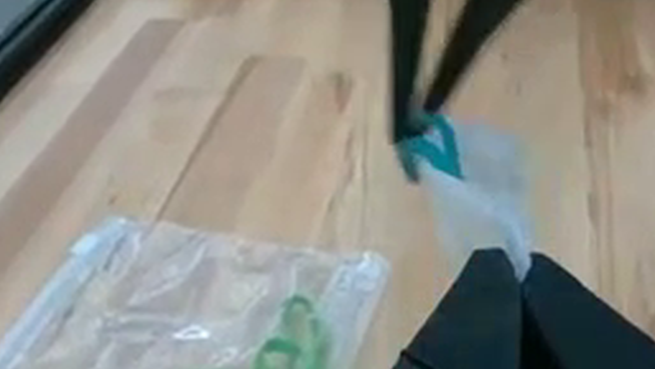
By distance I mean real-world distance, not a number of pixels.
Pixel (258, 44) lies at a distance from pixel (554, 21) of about 20.6 centimeters.
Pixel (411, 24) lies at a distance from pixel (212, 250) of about 19.6 centimeters.
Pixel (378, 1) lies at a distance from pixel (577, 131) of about 21.0 centimeters.
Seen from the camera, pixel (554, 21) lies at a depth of 56.3 centimeters.
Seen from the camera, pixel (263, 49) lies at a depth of 56.5 centimeters.
